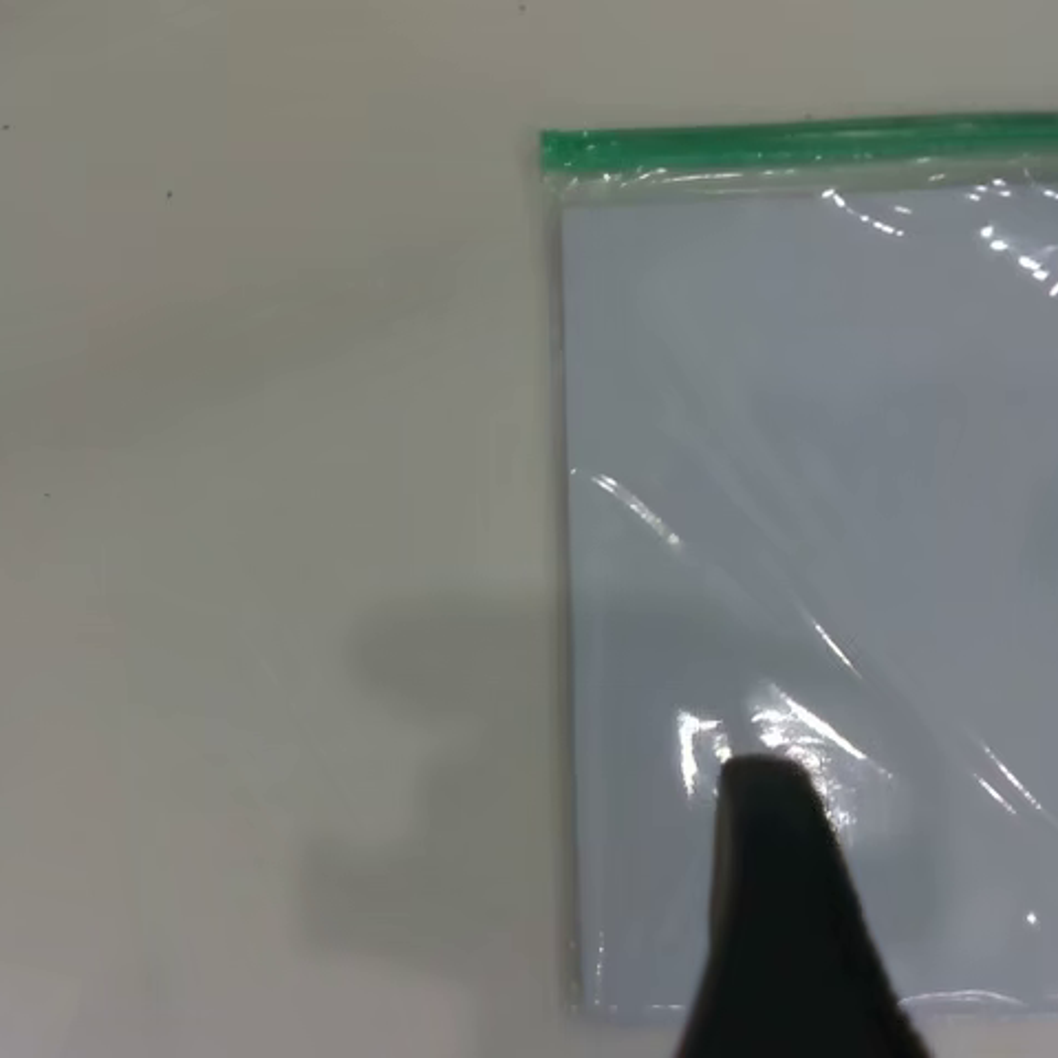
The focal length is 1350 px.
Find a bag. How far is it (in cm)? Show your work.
Pixel: (907, 554)
Edges: (876, 120), (902, 991)
Size in the image = √((902 − 876)² + (991 − 120)²) = 871 px
Physical size ≈ 23.4 cm
Distance from the camera = focal length × physical size / size in the image = 1350 × 23.4 / 871 = 36.3 cm
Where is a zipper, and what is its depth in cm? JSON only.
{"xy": [862, 148], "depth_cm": 37.6}
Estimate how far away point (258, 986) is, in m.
0.356
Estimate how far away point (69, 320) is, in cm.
38.6
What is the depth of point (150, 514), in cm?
37.6
